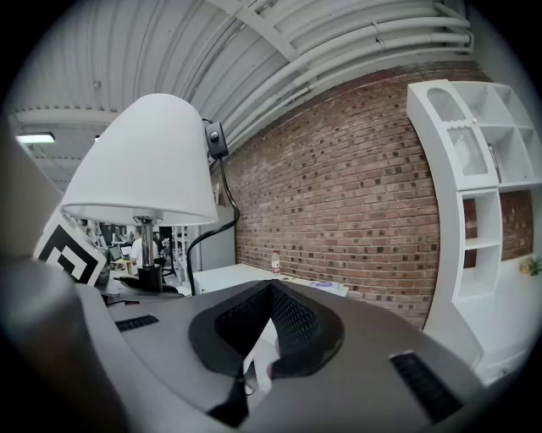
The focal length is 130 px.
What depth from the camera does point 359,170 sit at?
81.3 cm

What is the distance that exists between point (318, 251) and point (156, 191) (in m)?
1.086

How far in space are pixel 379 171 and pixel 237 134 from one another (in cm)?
171.5

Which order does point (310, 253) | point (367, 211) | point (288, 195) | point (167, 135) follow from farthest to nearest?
1. point (288, 195)
2. point (310, 253)
3. point (367, 211)
4. point (167, 135)

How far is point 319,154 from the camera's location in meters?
1.029

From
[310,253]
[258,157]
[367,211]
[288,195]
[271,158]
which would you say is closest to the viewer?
[367,211]

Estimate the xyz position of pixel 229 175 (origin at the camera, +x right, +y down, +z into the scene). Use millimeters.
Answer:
(-711, -688, 2059)

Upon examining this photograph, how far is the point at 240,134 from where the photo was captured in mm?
1583

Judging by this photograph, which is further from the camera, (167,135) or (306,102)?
(306,102)

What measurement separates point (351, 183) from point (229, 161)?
6.571 feet

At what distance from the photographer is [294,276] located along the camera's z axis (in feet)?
3.745

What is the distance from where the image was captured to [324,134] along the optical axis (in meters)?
0.994

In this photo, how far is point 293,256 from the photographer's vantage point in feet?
3.824

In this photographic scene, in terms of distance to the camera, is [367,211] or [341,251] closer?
[367,211]

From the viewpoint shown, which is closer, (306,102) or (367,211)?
(367,211)

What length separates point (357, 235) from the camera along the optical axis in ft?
2.665

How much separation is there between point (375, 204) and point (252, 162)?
1.478 meters

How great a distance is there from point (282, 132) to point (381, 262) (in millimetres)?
1569

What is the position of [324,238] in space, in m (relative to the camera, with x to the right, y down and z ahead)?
(0.425, 0.178, 0.978)

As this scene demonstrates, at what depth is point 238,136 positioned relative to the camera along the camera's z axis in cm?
160.8

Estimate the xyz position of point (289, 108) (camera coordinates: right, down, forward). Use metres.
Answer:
(0.208, -1.291, 1.265)

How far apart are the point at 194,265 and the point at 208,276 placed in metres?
0.488

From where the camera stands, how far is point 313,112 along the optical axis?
3.477ft
